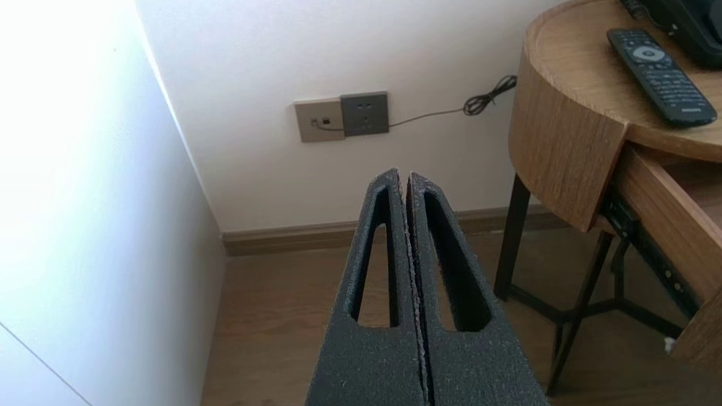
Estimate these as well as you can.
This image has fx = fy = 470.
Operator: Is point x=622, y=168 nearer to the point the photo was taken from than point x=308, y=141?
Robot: Yes.
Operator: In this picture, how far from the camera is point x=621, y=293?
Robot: Looks like 95.4 cm.
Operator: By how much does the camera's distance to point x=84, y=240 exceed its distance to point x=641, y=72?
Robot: About 10.4 cm further away.
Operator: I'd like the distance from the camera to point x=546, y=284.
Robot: Somewhere near 108.6 cm.
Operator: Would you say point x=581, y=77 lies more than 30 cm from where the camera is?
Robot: Yes.
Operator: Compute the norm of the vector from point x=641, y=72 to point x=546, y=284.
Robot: Around 67.7 cm.
